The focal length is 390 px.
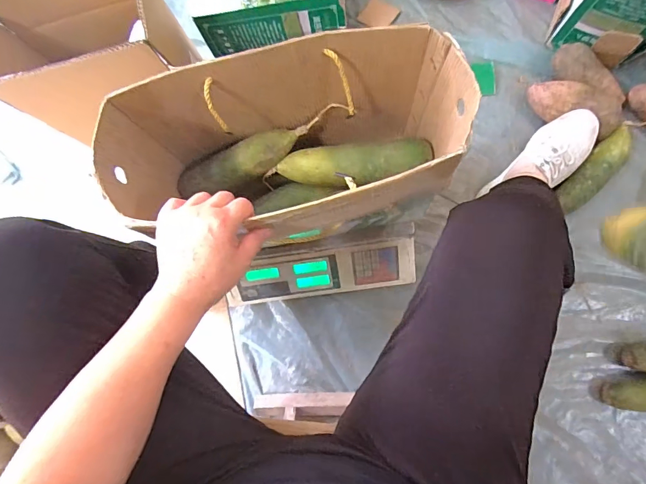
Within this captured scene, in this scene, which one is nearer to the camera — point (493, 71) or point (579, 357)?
point (579, 357)

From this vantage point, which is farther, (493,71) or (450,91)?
(493,71)

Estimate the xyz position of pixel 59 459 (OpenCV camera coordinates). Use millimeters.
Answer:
(-174, 143, 259)

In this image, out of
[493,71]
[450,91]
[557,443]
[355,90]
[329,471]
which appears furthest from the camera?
[493,71]

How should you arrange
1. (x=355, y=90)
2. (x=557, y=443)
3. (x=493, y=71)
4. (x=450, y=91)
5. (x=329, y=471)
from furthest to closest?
(x=493, y=71) → (x=557, y=443) → (x=355, y=90) → (x=450, y=91) → (x=329, y=471)

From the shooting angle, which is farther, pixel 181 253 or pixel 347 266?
pixel 347 266

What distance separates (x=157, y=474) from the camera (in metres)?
0.349

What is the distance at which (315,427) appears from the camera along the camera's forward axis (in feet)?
1.637

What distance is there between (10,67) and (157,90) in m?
0.390

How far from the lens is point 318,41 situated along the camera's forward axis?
0.417 meters

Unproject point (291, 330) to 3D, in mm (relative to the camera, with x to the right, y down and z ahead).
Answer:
(-58, 163, 721)

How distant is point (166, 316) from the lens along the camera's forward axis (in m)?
0.326

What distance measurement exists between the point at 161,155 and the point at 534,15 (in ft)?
2.492

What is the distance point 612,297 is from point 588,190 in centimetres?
19.6

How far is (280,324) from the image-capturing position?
72.4 centimetres

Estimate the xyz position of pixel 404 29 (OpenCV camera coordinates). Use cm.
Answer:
(8.3, -21.7, 40.2)

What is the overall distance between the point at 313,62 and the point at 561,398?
2.192 feet

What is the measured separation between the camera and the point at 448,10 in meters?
0.782

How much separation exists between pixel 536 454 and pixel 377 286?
15.22 inches

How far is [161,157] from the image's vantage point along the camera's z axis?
21.00 inches

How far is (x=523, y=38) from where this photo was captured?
774mm

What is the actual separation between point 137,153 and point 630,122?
2.704 feet

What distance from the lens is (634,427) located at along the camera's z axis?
654mm
